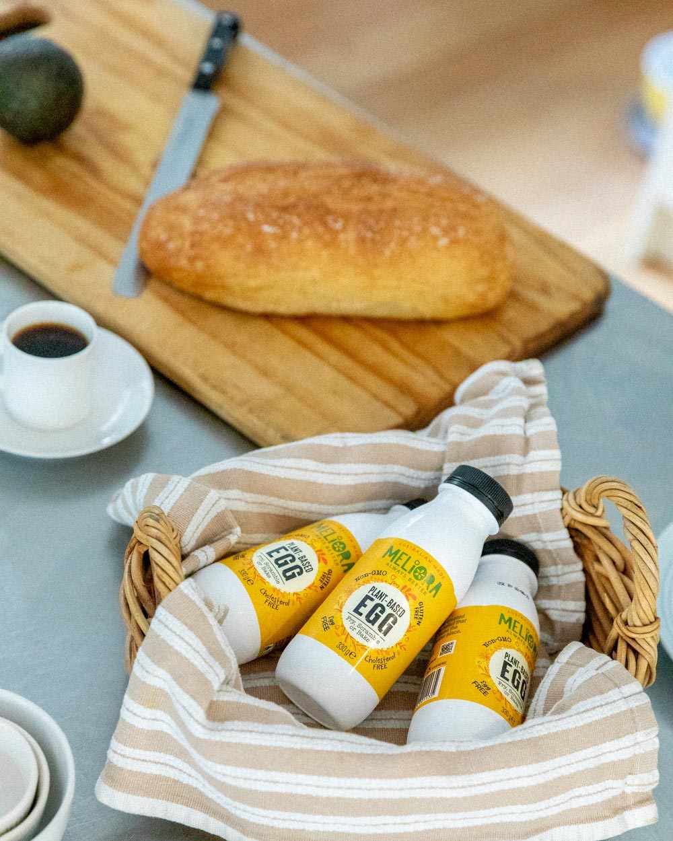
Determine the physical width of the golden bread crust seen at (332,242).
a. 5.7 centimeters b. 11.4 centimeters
b

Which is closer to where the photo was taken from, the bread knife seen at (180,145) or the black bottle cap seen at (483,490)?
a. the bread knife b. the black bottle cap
b

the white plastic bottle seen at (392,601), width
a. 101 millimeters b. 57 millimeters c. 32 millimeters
b

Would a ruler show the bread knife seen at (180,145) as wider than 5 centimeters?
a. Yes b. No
b

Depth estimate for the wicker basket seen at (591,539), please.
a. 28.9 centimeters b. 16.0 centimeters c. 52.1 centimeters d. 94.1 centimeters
d

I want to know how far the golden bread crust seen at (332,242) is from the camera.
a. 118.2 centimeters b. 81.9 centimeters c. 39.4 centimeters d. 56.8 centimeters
a

